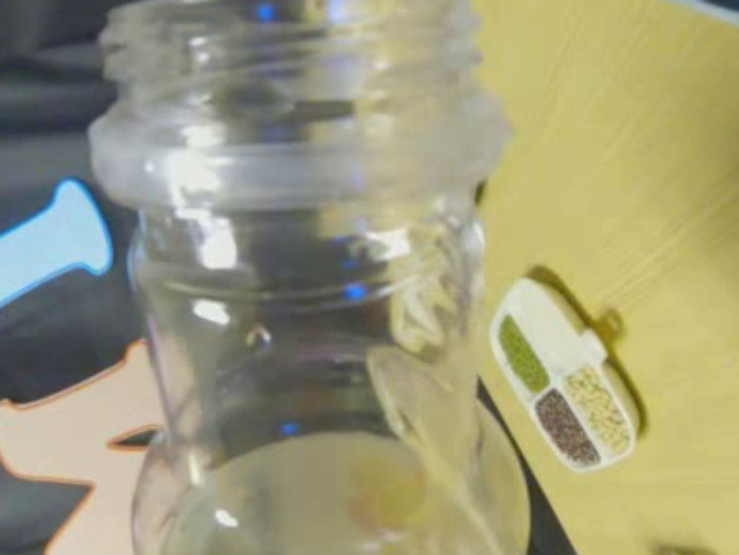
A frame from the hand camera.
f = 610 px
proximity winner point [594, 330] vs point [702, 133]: point [702, 133]
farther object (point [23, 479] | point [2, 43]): point [2, 43]
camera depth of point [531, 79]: 32 cm
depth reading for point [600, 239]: 33 cm
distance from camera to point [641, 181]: 28 cm
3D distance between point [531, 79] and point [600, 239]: 11 cm
